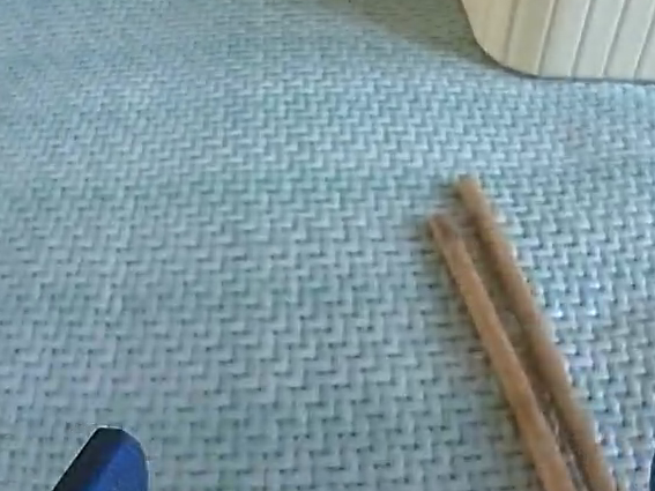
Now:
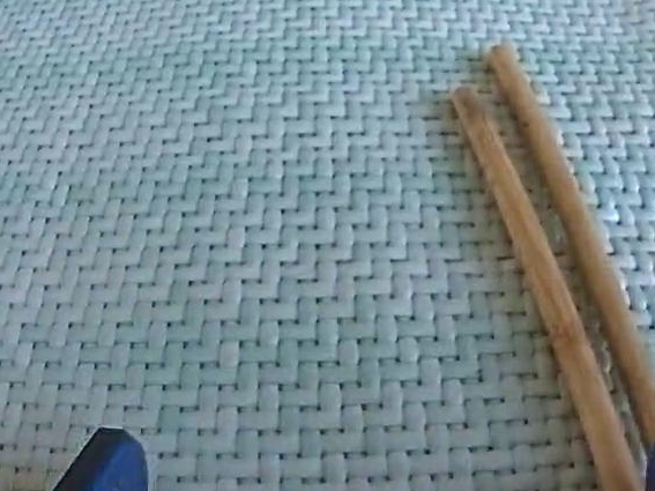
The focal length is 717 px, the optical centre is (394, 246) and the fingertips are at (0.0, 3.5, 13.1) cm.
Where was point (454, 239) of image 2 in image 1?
[436, 337]
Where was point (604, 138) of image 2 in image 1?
[550, 249]
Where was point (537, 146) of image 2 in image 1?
[497, 259]
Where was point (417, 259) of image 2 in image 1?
[408, 353]
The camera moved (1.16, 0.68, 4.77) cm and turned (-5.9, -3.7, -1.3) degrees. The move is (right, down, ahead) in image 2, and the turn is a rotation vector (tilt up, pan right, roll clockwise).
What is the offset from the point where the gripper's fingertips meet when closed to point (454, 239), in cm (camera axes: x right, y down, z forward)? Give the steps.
In image 1: (436, 337)
Lens distortion: small
With the camera's turn undone = (436, 337) rotated by (5.9, 3.7, 1.3) degrees = (481, 264)
Shift in x = 481 - 454 = 27 px
Pixels from centre = 481 - 394 = 87 px
Depth = (focal length * move right - pixels from centre * move ahead) / shift = (717 * 1.16 - 87 * 4.77) / 27 = (831.72 - 414.99) / 27 = 416.73 / 27 = 15.4 cm
Right of the camera = (x - centre x) * depth / focal length = (454 - 394) * 15.4 / 717 = 1.3 cm
Down from the camera = (y - centre y) * depth / focal length = (239 - 246) * 15.4 / 717 = -0.2 cm
Offset = (right, down, depth) - fingertips = (1.3, -0.2, 15.4) - (0.0, 3.5, 13.1) = (1.3, -3.7, 2.3) cm
Between the fingers? no
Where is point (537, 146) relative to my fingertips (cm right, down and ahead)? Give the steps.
In image 1: (497, 259)
Lens distortion: small
With the camera's turn undone = (497, 259) rotated by (5.9, 3.7, 1.3) degrees = (546, 188)
Shift in y = 188 - 146 = 42 px
Pixels from centre = 188 - 246 = -58 px
Depth = (focal length * move down - pixels from centre * move ahead) / shift = (717 * 0.68 - (-58) * 4.77) / 42 = (487.56 - (-276.66)) / 42 = 764.22 / 42 = 18.2 cm
Right of the camera = (x - centre x) * depth / focal length = (537 - 394) * 18.2 / 717 = 3.6 cm
Down from the camera = (y - centre y) * depth / focal length = (146 - 246) * 18.2 / 717 = -2.5 cm
Offset = (right, down, depth) - fingertips = (3.6, -2.5, 18.2) - (0.0, 3.5, 13.1) = (3.6, -6.0, 5.1) cm
Between the fingers? no
